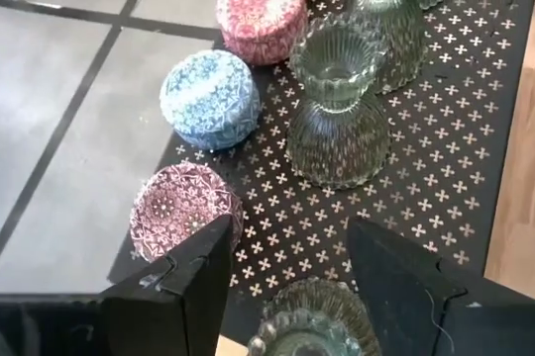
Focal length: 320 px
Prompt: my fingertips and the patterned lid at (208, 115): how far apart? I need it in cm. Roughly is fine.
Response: Roughly 16 cm.

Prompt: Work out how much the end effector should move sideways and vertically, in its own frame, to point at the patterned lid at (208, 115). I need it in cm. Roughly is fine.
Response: Left: 5 cm / up: 2 cm.

